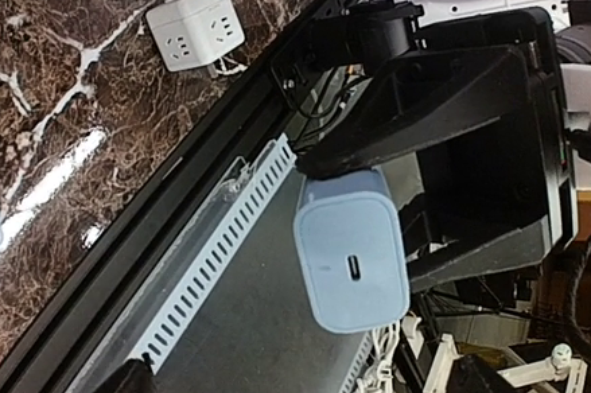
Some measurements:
- which one is shorter in length in real life, the blue cube socket located at (x=345, y=225) or the white cube socket located at (x=195, y=30)? Answer in JSON.
- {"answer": "blue cube socket"}
- Assuming the blue cube socket located at (x=345, y=225) stays put, should the white cube socket located at (x=195, y=30) be carried down or up in the picture to reach it? Answer in JSON.
- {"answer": "down"}
- If the gripper picked up the blue cube socket located at (x=345, y=225), would it bring it closer to the camera or farther from the camera to place it at the white cube socket located at (x=195, y=30)? Answer in JSON.
- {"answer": "farther"}
- Reply with right or left: which side of the white cube socket located at (x=195, y=30) is the blue cube socket located at (x=345, y=225) on in the image? Answer in JSON.
- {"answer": "right"}
